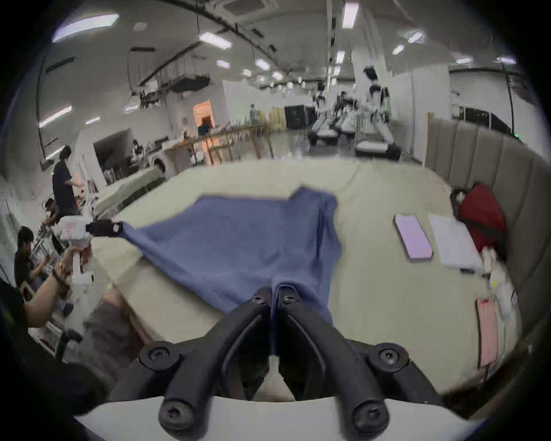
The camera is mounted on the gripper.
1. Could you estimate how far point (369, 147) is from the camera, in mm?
1912 mm
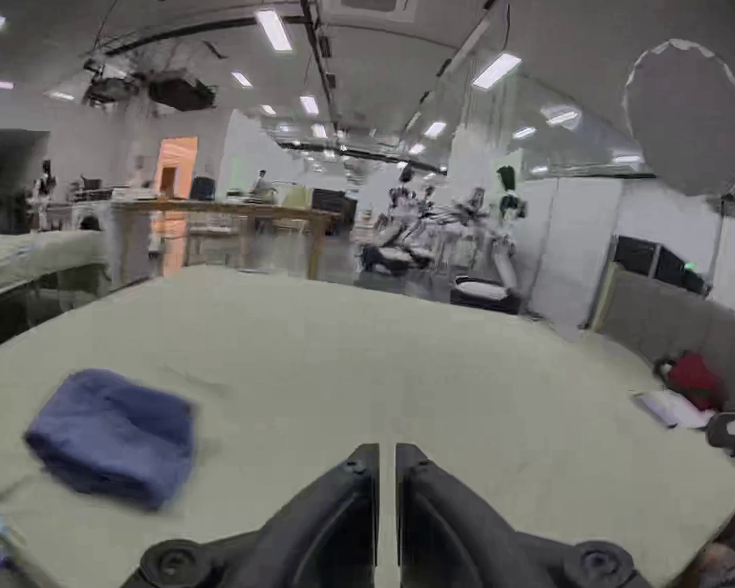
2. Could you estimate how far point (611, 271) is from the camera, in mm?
1134 mm
